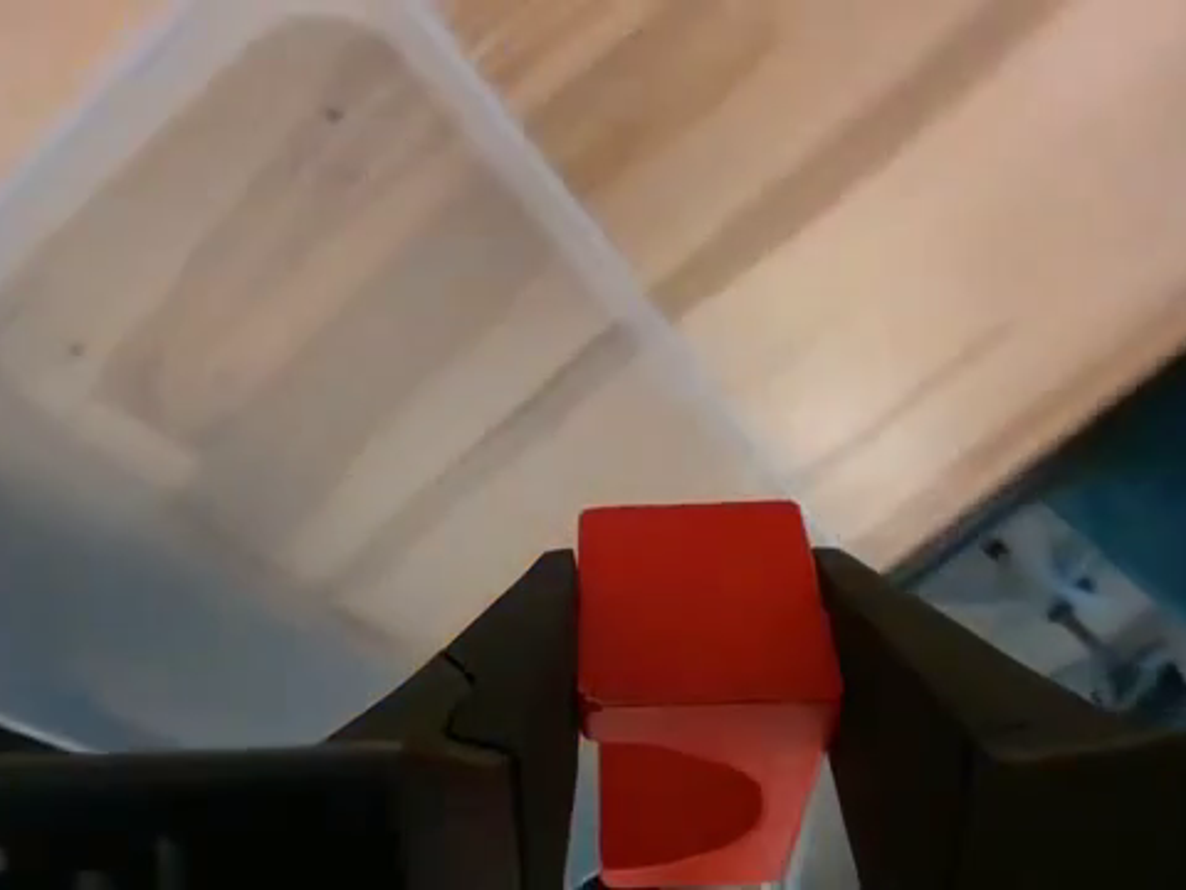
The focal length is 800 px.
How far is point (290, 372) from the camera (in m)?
0.18
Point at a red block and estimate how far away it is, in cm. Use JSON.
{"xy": [695, 609], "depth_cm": 9.5}
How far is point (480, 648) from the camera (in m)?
0.08
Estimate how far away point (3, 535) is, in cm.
18.1
